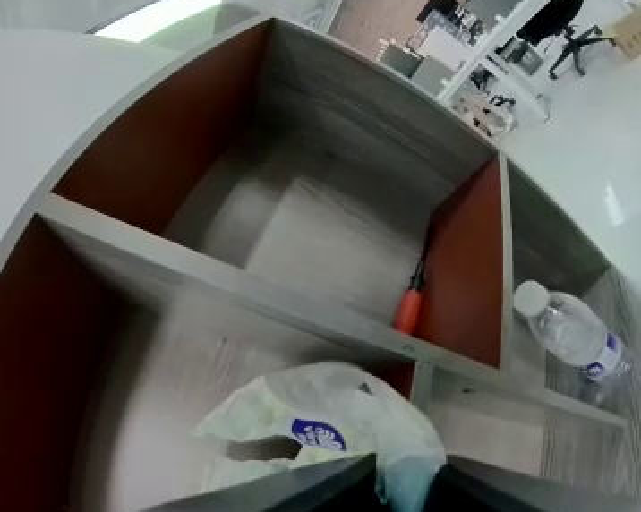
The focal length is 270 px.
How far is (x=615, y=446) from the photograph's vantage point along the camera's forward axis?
0.450 ft

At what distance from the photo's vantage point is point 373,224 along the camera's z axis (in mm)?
324

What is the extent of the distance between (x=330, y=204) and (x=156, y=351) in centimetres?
22.5

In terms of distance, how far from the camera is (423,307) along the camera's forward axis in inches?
10.22

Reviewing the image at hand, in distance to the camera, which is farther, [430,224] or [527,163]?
[527,163]

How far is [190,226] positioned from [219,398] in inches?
6.26

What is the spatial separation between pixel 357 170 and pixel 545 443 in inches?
17.93

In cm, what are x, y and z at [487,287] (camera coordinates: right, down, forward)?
(12.7, 1.9, 18.0)

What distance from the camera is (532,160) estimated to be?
1.801 metres

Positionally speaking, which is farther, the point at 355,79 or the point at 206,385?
the point at 355,79

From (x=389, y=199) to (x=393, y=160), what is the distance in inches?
1.94

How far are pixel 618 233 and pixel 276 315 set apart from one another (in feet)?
1.720

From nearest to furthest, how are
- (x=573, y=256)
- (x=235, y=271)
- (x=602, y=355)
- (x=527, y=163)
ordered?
(x=235, y=271) → (x=602, y=355) → (x=573, y=256) → (x=527, y=163)

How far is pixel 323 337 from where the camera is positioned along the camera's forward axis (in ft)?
0.440

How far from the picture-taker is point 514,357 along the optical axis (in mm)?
299

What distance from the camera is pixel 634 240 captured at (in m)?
0.246

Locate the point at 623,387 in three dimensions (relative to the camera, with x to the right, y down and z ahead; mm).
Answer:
(365, 141, 167)

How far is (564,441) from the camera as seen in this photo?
0.200 meters

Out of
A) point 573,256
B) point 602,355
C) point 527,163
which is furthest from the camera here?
point 527,163

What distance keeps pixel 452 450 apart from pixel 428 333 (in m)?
0.135

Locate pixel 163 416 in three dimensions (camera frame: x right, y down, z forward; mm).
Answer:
(-132, 116, 187)

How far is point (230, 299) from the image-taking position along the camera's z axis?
128 millimetres

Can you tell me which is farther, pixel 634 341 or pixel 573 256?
pixel 573 256
